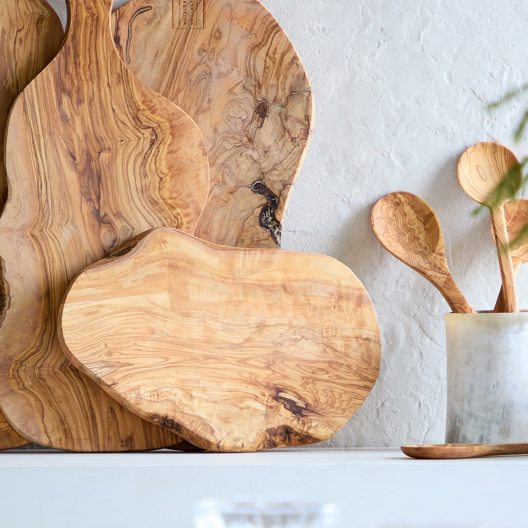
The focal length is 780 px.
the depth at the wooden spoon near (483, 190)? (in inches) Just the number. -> 29.4
